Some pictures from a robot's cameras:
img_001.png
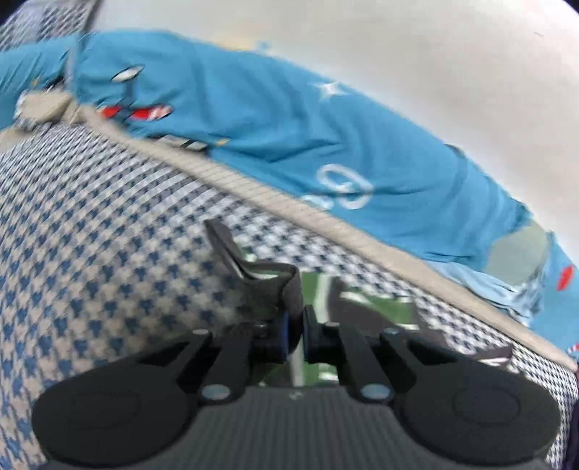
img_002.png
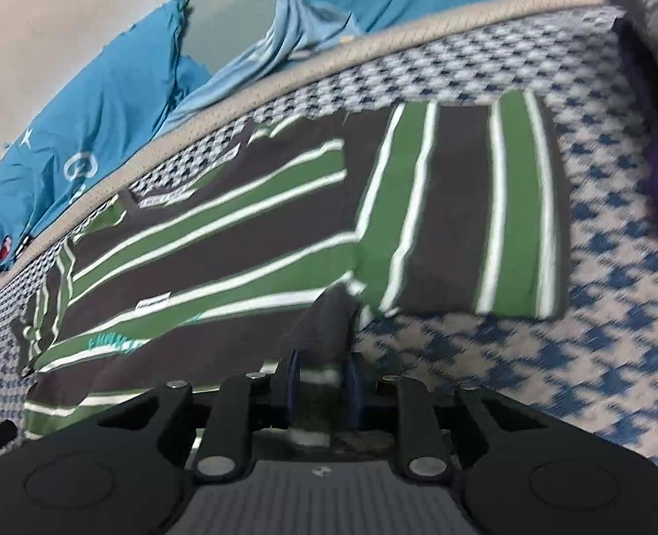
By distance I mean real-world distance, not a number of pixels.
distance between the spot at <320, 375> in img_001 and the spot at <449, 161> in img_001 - 306 mm.
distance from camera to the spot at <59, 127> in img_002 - 389 mm.
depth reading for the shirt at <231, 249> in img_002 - 246 mm.
